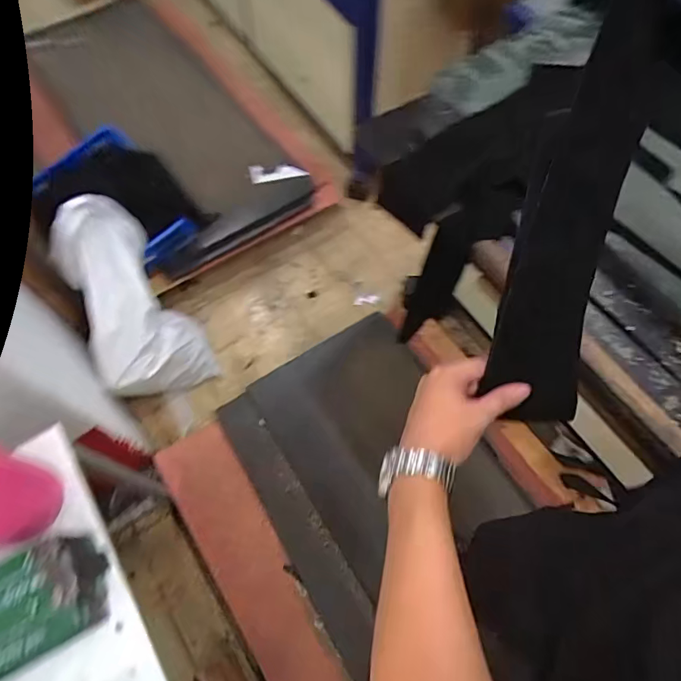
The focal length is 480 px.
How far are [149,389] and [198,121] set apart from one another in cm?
110.5

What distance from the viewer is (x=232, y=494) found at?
1340 millimetres

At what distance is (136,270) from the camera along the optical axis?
1.441 metres

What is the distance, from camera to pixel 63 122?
187.4 cm

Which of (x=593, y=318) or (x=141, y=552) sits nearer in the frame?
(x=593, y=318)

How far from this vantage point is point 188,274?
1597 mm

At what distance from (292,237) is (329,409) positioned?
2.201 feet

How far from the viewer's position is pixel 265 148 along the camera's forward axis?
2.080 m

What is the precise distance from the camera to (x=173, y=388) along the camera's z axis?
1.524 m

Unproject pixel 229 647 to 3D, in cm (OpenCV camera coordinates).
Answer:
(-30.2, 83.1, 128.9)

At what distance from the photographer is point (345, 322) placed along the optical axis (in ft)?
5.906

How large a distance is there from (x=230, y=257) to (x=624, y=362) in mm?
1374

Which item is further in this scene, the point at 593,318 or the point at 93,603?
the point at 93,603

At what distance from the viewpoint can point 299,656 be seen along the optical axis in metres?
1.246

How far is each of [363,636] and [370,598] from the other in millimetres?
89

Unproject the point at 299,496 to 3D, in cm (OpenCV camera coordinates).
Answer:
(-11.9, 45.4, 138.6)

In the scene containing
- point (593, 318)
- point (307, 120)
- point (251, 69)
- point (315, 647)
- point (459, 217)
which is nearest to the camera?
point (593, 318)

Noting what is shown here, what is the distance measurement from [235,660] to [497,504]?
90.4 centimetres

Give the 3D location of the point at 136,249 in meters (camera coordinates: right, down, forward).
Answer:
(-0.615, -0.276, 1.438)

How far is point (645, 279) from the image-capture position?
1.898ft

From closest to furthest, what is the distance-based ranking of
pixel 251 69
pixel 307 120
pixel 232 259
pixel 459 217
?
pixel 459 217, pixel 232 259, pixel 307 120, pixel 251 69

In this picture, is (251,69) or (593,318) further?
(251,69)

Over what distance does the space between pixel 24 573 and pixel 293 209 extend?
1.394 metres
